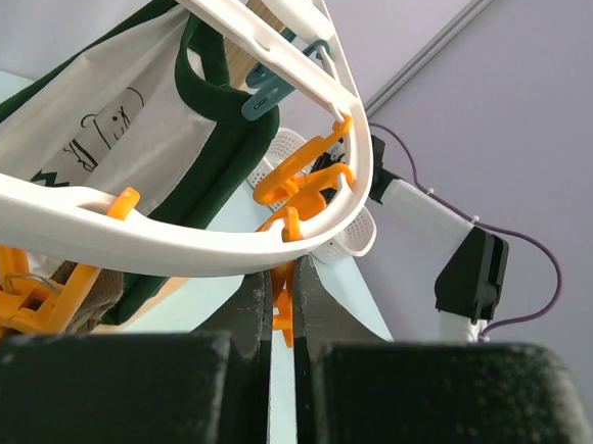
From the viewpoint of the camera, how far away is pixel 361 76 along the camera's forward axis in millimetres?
1047

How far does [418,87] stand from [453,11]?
189mm

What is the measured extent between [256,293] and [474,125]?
3.271 ft

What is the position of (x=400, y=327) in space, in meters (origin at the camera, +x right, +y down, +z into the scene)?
(0.255, 0.263, 1.012)

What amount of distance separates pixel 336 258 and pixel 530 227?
1.360 feet

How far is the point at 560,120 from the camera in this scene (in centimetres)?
85.1

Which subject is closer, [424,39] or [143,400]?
[143,400]

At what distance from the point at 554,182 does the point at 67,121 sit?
0.886 meters

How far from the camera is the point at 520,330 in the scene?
33.35 inches

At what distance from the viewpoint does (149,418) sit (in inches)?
1.23

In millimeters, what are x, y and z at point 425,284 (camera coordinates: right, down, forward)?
(312, 154, 994)

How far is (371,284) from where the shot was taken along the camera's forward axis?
1090mm

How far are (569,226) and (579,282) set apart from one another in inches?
4.38

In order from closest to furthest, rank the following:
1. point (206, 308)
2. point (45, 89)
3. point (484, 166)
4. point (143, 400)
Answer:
point (143, 400), point (45, 89), point (206, 308), point (484, 166)

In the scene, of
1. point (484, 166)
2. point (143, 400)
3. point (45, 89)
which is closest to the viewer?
point (143, 400)

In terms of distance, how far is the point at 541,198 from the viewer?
0.857 meters

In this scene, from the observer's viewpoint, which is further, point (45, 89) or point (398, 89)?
point (398, 89)

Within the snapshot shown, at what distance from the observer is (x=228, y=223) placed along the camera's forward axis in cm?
72.6

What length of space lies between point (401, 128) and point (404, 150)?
0.214 feet

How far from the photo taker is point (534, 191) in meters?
0.868

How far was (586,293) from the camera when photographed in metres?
0.786

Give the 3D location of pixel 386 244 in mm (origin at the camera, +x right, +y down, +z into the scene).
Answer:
(237, 62, 1084)

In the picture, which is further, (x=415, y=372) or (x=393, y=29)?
(x=393, y=29)
